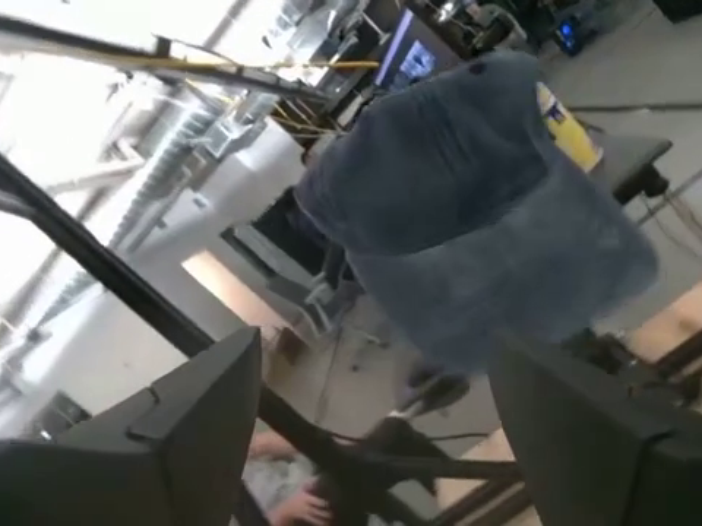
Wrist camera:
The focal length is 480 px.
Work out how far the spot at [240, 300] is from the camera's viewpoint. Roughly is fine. 519 centimeters
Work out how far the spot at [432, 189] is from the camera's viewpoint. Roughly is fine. 28 centimeters
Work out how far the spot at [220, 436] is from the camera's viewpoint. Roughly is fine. 7 centimeters
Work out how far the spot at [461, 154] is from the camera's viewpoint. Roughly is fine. 27 centimeters
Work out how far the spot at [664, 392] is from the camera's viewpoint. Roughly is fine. 64 centimeters
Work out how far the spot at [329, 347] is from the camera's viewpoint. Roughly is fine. 456 centimeters
